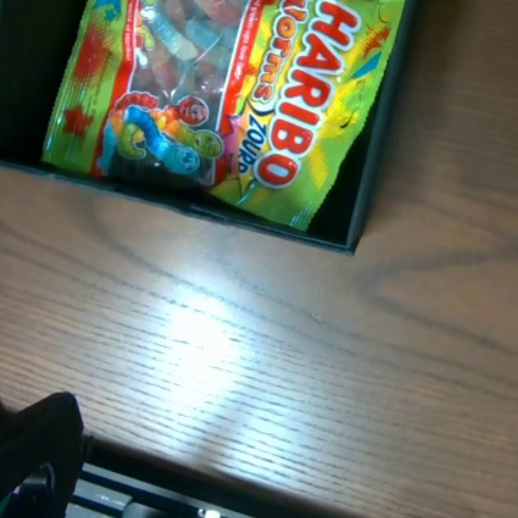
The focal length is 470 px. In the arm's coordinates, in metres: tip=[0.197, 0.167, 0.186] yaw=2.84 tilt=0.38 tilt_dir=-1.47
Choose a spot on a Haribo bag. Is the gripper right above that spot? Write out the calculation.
Haribo bag: at (217, 91)
Going straight down, the gripper lands at: (352, 286)
Gap right in the picture ≈ -0.077 m
Gap up in the picture ≈ 0.114 m
Picture right, in the arm's axes = (cos(yaw), sin(yaw)) = (cos(2.84), sin(2.84)) = (-0.955, 0.297)
Picture up, in the arm's axes = (-sin(yaw), cos(yaw)) = (-0.297, -0.955)
Move = gap right · picture right + gap up · picture up = -0.077 · (-0.955, 0.297) + 0.114 · (-0.297, -0.955) = (0.040, -0.132) m
New position = tip + move = (0.197, 0.167) + (0.040, -0.132) = (0.237, 0.035) m
Distance to move = √(0.040² + (-0.132)²) = 0.138 m
Lined up (within 0.02 m)? 0.138 ≥ 0.02, so no
